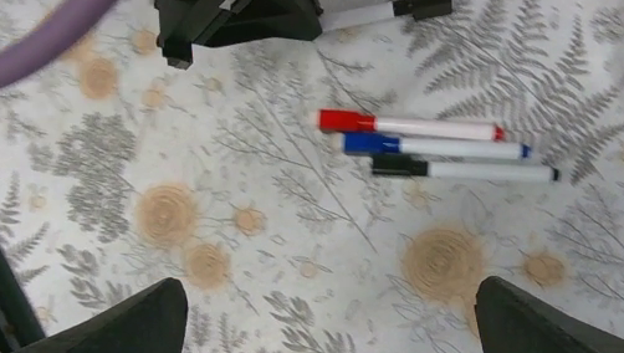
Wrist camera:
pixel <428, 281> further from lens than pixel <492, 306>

Yes

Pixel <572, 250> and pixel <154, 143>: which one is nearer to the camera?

Pixel <572, 250>

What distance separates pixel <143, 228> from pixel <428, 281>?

18.0 cm

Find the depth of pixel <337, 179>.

32.3 cm

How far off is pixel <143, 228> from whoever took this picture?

34.2 cm

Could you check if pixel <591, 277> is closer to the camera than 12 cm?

No

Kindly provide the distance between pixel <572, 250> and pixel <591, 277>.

1.8 cm

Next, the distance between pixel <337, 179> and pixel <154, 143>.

12.1 cm

